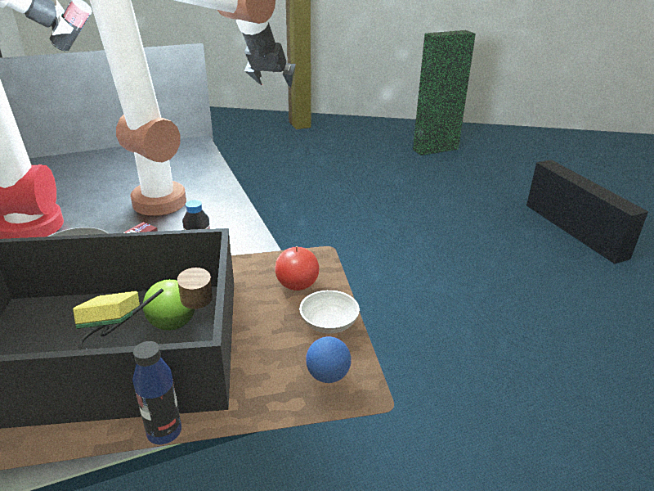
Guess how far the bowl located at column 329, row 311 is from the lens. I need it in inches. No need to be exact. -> Roughly 37 in.
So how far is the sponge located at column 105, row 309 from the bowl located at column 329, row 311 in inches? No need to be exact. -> Roughly 14 in.
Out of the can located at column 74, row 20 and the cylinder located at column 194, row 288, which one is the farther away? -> The can.
